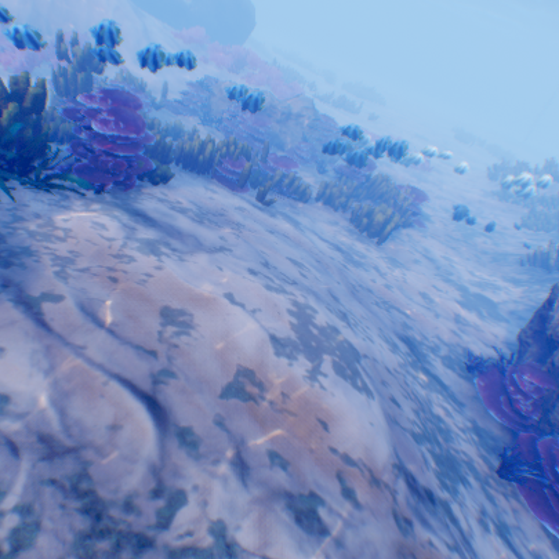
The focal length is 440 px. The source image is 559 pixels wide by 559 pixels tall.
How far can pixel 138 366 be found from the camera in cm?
331

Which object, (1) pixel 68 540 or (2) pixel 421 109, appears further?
(2) pixel 421 109

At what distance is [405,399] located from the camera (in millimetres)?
5580

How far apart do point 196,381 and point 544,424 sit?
6.15m

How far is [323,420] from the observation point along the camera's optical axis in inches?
150

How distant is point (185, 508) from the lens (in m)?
2.63

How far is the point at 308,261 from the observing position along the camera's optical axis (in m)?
7.49

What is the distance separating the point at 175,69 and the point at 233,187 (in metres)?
11.5

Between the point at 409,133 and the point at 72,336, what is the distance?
30469 millimetres

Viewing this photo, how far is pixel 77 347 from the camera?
323cm

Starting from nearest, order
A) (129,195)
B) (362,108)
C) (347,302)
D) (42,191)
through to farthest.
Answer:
(42,191), (129,195), (347,302), (362,108)

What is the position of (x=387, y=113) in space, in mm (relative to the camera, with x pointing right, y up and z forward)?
(7961, 12550, 34002)

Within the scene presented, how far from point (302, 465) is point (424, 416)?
120 inches

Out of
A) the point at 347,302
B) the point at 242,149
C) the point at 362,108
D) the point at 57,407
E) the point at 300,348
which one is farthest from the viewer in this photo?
the point at 362,108

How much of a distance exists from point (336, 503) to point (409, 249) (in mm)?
10103

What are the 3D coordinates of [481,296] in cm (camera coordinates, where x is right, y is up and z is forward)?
(501, -40, 1172)

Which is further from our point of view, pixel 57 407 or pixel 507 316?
pixel 507 316

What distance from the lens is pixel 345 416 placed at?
4.03m

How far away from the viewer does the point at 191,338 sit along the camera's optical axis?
12.5 feet

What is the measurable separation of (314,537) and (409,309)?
6980 mm

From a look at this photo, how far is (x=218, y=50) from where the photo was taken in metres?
21.0

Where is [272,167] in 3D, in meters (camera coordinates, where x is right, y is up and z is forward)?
(-0.24, 3.09, 12.14)

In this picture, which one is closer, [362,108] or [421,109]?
[362,108]
